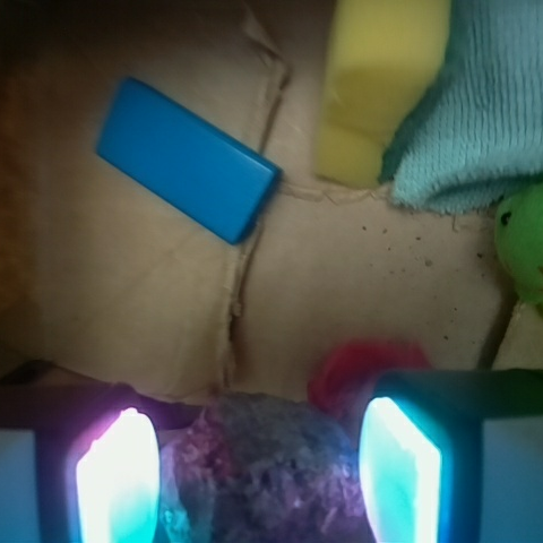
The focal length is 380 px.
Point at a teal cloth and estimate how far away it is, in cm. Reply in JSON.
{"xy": [522, 102], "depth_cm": 8.9}
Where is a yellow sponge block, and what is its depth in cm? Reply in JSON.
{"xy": [388, 44], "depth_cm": 7.9}
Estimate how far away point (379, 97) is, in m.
0.089
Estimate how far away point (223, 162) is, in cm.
12.3
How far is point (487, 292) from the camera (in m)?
0.136
